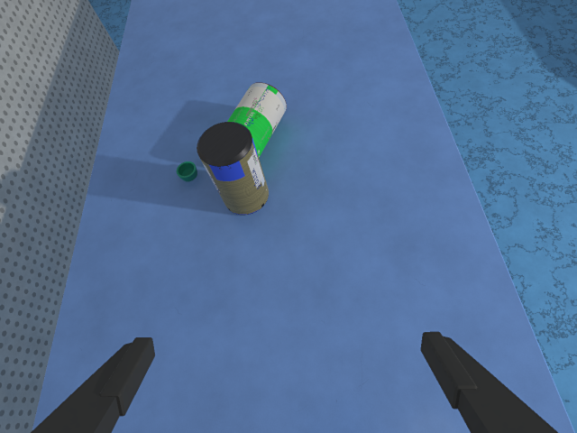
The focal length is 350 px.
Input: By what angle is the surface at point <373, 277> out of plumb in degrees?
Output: 90
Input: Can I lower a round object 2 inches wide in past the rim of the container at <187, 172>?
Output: nope
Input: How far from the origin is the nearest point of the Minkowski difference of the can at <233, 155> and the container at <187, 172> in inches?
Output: 2
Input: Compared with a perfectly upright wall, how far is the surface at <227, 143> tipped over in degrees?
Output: 90
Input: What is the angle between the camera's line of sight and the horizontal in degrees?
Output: 61
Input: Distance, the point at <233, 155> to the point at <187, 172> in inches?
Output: 7
